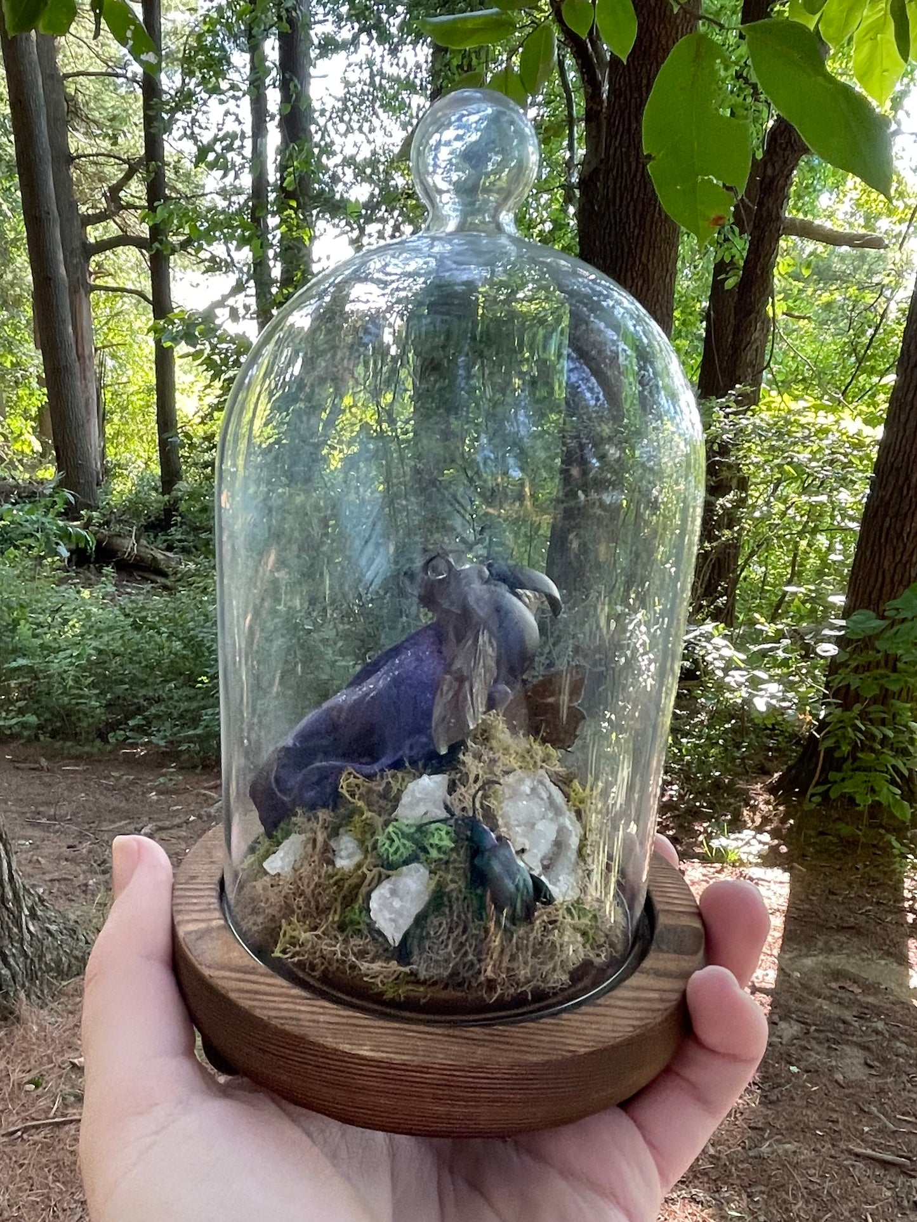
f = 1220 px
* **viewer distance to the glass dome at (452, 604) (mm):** 261
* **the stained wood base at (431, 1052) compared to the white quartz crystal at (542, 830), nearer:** stained wood base
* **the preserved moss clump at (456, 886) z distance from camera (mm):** 240
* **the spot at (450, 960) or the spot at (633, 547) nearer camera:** spot at (450, 960)
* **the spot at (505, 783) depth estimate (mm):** 257
